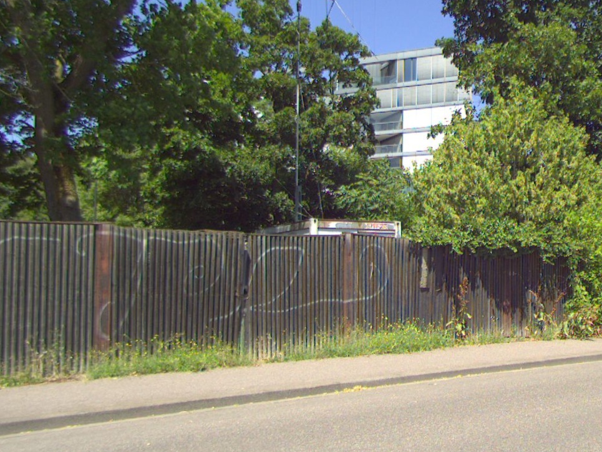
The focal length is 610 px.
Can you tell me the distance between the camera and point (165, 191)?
3517 centimetres

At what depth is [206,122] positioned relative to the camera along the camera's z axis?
2991cm

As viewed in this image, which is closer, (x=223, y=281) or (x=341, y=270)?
(x=223, y=281)

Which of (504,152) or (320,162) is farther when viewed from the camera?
(320,162)

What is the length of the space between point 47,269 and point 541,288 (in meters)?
9.85

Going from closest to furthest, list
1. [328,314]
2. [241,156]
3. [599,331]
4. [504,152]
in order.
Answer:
[328,314] → [599,331] → [504,152] → [241,156]

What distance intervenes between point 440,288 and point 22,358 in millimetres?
7129

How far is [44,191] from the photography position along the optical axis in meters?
18.1

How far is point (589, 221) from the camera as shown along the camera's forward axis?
14186 mm

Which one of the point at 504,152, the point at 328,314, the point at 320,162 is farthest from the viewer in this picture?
the point at 320,162

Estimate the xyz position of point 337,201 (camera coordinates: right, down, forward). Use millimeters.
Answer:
(2068, -1318, 34484)

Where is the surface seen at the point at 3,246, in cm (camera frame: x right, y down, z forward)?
(-380, 29, 897)

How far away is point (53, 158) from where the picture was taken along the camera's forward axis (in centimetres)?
1624

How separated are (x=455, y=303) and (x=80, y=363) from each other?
678 cm

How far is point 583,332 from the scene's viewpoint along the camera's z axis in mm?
12740

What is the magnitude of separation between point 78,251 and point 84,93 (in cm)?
870

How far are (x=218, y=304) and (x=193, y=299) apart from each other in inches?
15.0

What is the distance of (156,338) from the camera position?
379 inches

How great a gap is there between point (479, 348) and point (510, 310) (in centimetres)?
290

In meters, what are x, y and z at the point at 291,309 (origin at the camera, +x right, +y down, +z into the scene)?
(-0.14, 1.37, 10.59)

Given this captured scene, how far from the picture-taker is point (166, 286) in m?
9.82

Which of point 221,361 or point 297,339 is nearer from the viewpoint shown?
point 221,361

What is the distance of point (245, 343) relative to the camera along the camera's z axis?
33.5 ft
